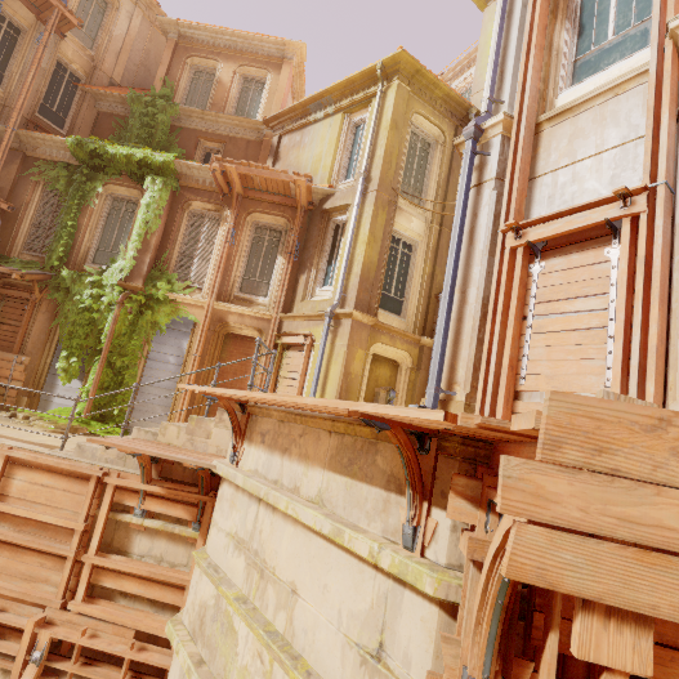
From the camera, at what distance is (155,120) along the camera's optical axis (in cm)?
1686

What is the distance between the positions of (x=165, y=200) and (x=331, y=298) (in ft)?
21.8

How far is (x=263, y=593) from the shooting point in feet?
14.2

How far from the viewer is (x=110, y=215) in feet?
47.3

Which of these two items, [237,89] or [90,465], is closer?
[90,465]

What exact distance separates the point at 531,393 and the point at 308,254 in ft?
32.7

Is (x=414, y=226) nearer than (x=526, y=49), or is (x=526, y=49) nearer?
(x=526, y=49)

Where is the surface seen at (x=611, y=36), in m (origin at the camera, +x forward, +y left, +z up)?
(5.99, -3.77, 4.21)

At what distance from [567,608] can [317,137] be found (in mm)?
15862

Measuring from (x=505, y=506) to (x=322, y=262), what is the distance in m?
12.8

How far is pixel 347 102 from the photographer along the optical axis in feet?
47.8

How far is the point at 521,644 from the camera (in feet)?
8.64

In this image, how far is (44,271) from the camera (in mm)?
13179

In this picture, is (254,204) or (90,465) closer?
(90,465)

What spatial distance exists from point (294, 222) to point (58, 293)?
316 inches

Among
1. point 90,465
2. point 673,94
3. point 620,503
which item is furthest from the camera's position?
point 90,465

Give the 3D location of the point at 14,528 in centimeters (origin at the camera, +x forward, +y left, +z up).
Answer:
(682, 559, -326)

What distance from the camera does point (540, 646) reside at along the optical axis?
93.4 inches

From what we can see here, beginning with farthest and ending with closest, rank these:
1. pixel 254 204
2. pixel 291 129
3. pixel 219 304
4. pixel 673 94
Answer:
1. pixel 291 129
2. pixel 254 204
3. pixel 219 304
4. pixel 673 94

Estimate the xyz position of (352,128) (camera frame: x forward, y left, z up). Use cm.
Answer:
(1475, -43, 743)

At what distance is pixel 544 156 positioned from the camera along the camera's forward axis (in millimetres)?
5830

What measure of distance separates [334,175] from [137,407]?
10.1m

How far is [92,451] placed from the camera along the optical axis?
279 inches
